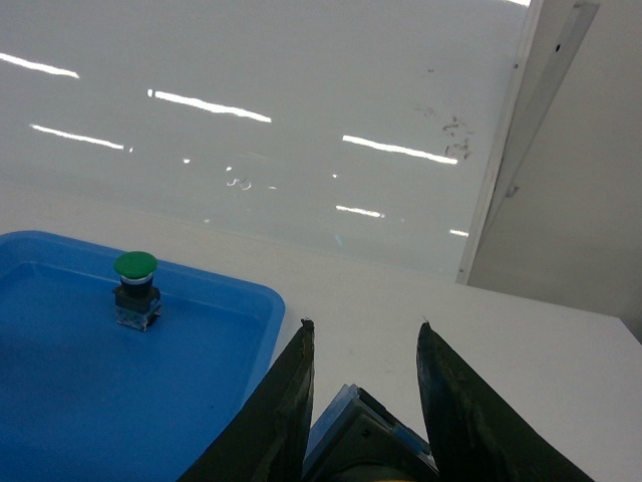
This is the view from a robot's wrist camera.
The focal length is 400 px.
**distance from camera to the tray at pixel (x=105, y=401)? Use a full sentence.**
In this image, the depth of the tray at pixel (x=105, y=401) is roughly 34.6 cm.

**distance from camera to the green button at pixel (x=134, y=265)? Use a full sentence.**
In this image, the depth of the green button at pixel (x=134, y=265) is roughly 38.4 cm.

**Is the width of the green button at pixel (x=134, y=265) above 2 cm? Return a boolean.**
true

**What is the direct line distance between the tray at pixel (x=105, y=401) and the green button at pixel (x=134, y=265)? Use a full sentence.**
The distance separating the tray at pixel (x=105, y=401) and the green button at pixel (x=134, y=265) is roughly 12.2 cm.

